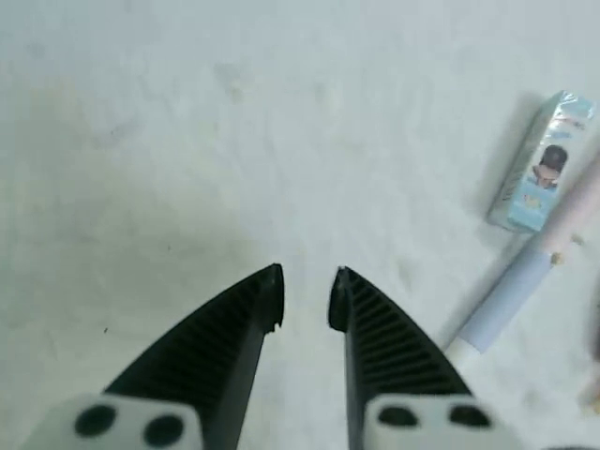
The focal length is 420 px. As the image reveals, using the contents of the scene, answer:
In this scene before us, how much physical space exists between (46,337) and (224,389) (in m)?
0.152

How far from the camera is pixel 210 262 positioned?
194mm

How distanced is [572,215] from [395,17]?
4.73 inches

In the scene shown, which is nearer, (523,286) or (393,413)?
(393,413)

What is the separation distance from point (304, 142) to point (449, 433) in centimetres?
14.6

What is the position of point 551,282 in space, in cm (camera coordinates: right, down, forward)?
(10.9, 2.6, 19.0)

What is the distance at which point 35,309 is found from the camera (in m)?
0.197

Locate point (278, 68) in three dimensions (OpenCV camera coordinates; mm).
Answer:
(-14, -73, 196)

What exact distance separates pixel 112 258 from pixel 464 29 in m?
0.193

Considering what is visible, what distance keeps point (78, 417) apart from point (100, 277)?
0.445ft

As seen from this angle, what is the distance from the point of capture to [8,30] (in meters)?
0.202

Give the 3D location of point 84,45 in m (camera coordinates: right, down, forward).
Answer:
(-0.106, -0.085, 0.201)

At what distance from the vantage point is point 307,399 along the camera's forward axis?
0.631 ft

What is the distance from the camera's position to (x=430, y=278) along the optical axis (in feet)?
0.643

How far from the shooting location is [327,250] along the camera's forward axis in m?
0.194

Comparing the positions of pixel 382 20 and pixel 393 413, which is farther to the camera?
pixel 382 20

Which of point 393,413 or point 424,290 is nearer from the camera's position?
point 393,413

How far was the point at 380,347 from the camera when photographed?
9.9 cm

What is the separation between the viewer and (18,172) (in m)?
0.200

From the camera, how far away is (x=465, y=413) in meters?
0.078

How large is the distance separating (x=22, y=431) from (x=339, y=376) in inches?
5.93
